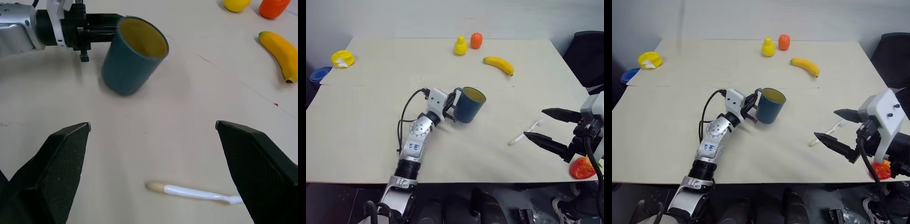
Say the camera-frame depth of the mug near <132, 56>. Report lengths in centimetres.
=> roughly 23.4 cm
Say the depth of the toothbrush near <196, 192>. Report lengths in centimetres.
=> roughly 25.7 cm
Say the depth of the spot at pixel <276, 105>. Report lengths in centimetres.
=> roughly 38.4 cm
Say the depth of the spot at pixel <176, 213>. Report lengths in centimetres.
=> roughly 23.7 cm
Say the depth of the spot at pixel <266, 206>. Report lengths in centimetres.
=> roughly 6.5 cm
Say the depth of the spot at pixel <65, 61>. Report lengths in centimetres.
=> roughly 31.7 cm
